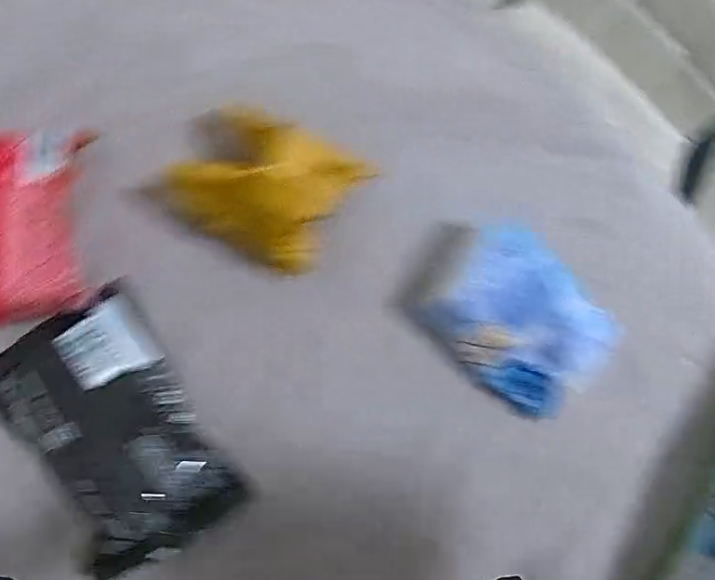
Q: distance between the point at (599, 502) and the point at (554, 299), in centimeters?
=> 13.7 centimeters
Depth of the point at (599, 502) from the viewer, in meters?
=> 0.341 meters
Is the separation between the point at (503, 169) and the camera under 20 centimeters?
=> Nope
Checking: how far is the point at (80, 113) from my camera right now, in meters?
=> 0.288 meters
